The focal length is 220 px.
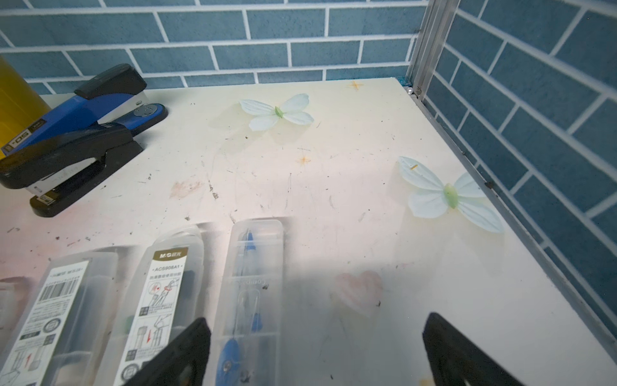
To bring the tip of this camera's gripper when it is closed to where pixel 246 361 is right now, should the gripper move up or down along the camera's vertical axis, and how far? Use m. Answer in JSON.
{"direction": "down", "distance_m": 0.043}

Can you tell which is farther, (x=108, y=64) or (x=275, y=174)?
(x=108, y=64)

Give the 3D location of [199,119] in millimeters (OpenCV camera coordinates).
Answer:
(-158, -106, 307)

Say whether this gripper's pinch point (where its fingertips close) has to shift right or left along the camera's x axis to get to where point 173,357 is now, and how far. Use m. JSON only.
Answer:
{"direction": "left", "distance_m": 0.046}

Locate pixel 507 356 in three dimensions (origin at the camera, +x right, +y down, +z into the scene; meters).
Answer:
(0.132, 0.097, 0.144)

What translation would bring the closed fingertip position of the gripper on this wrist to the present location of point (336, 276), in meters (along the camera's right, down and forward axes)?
(0.020, 0.007, 0.077)

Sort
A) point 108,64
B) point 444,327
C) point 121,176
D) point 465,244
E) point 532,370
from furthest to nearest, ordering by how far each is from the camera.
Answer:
1. point 108,64
2. point 121,176
3. point 465,244
4. point 532,370
5. point 444,327

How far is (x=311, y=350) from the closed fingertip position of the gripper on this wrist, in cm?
6.3

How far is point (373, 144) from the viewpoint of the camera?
11.00 inches

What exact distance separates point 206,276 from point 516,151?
348mm

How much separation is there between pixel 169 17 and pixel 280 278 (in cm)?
37.8

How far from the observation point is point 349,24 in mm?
336

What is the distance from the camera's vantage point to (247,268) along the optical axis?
0.570 feet

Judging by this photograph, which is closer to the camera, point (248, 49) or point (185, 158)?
point (185, 158)

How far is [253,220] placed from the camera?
0.201m

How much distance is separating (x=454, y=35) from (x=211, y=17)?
0.359m

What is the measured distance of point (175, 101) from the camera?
33.9cm

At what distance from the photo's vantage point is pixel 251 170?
0.792 feet

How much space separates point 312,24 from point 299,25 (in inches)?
0.78

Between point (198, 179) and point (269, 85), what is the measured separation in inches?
8.92

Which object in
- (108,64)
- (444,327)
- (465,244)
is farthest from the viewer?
(108,64)

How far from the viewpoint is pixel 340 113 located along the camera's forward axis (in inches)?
12.93

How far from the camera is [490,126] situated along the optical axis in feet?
0.919

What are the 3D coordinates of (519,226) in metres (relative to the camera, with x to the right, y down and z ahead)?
(0.217, 0.026, 0.225)

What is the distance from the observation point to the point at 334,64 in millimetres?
370

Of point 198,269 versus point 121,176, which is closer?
point 198,269

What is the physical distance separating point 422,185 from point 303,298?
0.563ft
